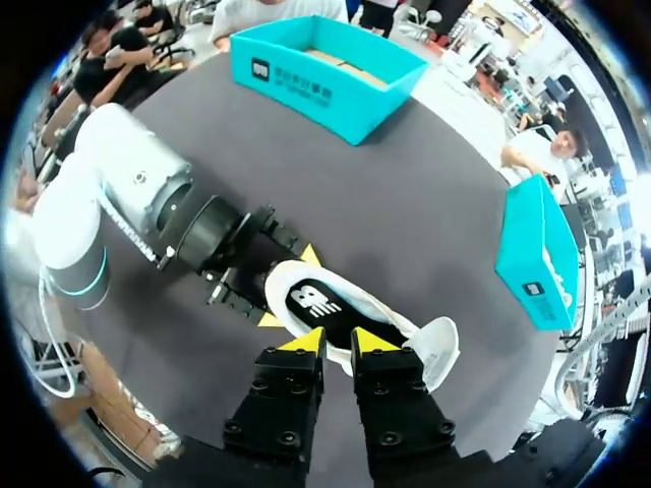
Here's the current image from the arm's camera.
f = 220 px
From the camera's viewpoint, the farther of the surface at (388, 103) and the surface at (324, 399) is the surface at (388, 103).
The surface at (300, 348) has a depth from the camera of 9 centimeters.
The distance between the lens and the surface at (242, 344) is 26 centimeters.
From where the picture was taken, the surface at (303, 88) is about 31 centimeters away.
